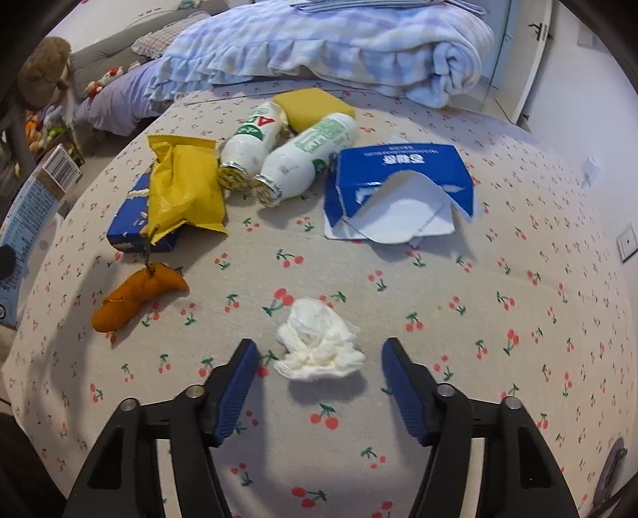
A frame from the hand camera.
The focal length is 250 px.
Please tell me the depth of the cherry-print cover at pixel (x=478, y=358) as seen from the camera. 11.9 cm.
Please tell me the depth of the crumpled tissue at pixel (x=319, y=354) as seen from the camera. 10.7 cm.
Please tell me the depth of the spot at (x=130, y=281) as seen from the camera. 12.3 cm.
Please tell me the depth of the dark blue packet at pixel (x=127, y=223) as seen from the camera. 13.7 cm.
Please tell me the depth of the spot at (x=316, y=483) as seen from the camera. 9.0 cm.
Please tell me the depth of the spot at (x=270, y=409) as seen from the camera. 10.9 cm.
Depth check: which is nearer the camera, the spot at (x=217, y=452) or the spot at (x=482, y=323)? The spot at (x=217, y=452).
